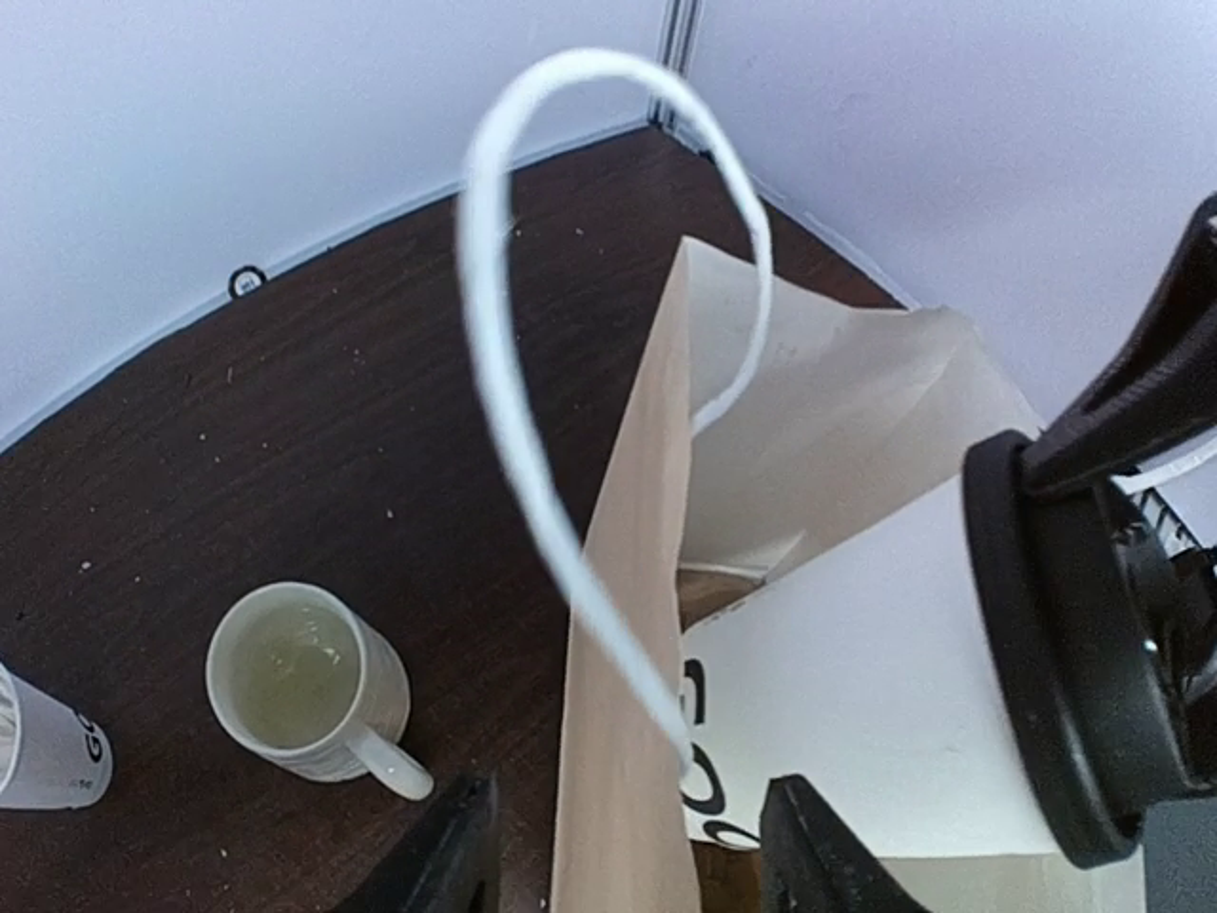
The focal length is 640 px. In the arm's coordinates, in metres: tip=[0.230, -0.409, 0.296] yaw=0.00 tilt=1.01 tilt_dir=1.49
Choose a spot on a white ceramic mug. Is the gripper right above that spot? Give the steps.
White ceramic mug: at (305, 674)
Going straight down, the gripper lands at: (563, 835)
Error right in the image: about -0.162 m
Error up in the image: about 0.078 m
Image right, in the arm's axes = (cos(yaw), sin(yaw)) = (cos(0.00), sin(0.00)) = (1.000, 0.000)
Image up, in the arm's axes = (-sin(yaw), cos(yaw)) = (0.000, 1.000)
Move = error right * image right + error up * image up = -0.162 * (1.000, 0.000) + 0.078 * (0.000, 1.000) = (-0.162, 0.078) m
Goal = tip + move = (0.230, -0.409) + (-0.162, 0.078) = (0.068, -0.331) m
Distance to move = sqrt((-0.162)^2 + 0.078^2) = 0.180 m
Lined up (within 0.02 m)? 0.180 >= 0.02, so no
